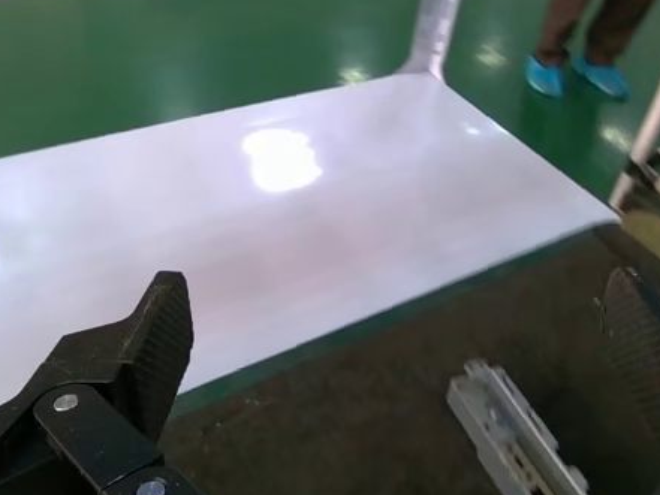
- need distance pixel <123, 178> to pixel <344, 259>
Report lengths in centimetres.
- 25.2 centimetres.
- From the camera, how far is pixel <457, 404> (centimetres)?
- 36.0 centimetres.
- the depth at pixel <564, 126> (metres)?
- 2.383 metres.
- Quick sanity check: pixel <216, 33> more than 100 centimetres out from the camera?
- Yes.
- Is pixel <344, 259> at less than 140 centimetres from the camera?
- Yes.
